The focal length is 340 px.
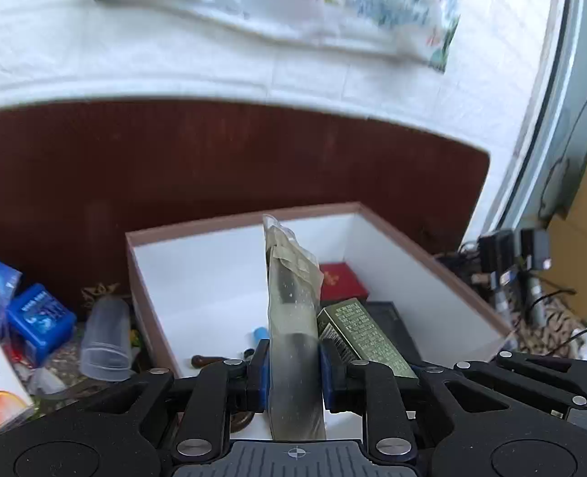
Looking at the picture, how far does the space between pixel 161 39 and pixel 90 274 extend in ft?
0.86

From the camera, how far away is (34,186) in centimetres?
25.5

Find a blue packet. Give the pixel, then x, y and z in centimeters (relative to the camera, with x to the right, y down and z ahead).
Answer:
(40,322), at (-22.9, 7.0, 23.6)

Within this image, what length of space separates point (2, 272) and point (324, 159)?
1.268ft

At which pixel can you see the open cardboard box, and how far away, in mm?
(199, 277), 373 mm

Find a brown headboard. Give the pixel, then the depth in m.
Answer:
[208, 164], 0.346 m

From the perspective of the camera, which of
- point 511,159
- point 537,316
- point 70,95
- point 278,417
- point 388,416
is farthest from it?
point 511,159

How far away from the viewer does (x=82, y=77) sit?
0.25 m

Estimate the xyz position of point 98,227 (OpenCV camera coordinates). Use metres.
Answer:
(-0.204, -0.015, 0.314)

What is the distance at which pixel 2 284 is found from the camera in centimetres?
22.9

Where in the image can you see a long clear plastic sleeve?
(292, 304)

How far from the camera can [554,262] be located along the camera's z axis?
3.488 ft

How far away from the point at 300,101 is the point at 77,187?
0.27 metres

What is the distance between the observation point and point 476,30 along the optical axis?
1.522 ft

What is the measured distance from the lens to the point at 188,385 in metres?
0.09

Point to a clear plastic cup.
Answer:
(108,336)

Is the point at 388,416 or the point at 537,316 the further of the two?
the point at 537,316

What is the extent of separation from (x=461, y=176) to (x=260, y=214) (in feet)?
1.37

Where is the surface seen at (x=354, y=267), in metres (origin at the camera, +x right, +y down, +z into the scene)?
(0.087, 0.041, 0.483)

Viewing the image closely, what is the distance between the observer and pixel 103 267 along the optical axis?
0.34 m

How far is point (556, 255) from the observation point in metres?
1.05

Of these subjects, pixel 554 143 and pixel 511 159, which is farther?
pixel 554 143
